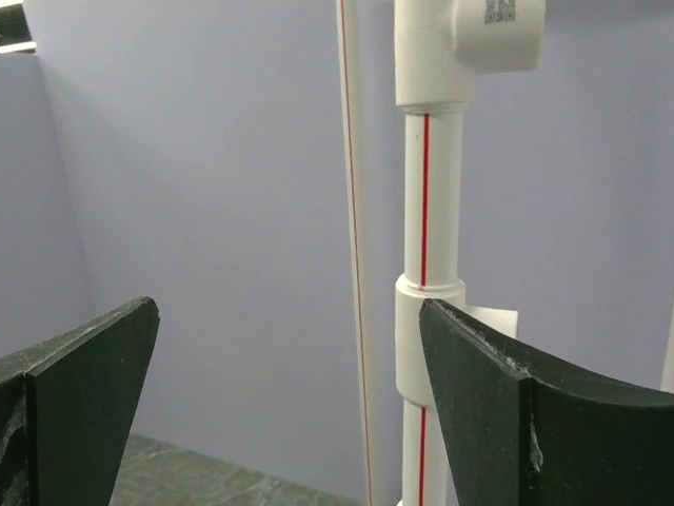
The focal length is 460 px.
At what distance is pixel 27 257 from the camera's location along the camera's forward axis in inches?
34.57

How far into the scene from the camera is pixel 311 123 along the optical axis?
70.3 centimetres

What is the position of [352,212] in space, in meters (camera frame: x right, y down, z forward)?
(0.021, -0.060, 0.675)

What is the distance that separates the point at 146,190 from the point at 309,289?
0.382 metres

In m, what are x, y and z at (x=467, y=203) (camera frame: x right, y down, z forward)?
(0.183, -0.070, 0.662)

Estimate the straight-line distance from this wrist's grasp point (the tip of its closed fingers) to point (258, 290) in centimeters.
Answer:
70.4

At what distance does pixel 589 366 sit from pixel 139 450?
0.943m

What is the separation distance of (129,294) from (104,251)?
0.368 feet

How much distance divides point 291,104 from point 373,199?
19.9 cm

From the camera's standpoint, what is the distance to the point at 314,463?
90.3 cm

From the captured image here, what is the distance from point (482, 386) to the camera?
0.327 feet

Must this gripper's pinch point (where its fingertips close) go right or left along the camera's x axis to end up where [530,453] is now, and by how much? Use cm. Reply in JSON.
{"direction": "right", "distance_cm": 4.9}

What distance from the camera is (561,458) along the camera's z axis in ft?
0.232

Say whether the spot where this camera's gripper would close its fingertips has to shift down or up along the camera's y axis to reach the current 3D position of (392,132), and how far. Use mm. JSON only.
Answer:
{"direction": "up", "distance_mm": 185}

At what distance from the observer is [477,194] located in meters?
0.653

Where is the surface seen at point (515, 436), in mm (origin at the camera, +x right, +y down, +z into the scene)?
(32, 33, 85)

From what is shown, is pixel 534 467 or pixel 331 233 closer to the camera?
pixel 534 467

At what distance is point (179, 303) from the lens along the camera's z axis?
92.5 centimetres

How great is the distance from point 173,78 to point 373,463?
29.07 inches

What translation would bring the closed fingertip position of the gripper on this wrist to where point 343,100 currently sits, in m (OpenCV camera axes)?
(0.024, -0.226, 0.478)

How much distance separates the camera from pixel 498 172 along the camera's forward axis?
0.635 metres

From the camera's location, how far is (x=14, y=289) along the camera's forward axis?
0.857 m

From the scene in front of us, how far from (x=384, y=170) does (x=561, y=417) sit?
0.604 metres

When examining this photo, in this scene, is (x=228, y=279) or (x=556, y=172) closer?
(x=556, y=172)

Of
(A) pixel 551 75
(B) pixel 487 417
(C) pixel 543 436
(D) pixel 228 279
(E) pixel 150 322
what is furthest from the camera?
(D) pixel 228 279

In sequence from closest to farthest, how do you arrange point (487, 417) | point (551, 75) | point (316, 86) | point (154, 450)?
point (487, 417) → point (551, 75) → point (316, 86) → point (154, 450)

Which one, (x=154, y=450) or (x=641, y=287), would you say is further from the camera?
(x=154, y=450)
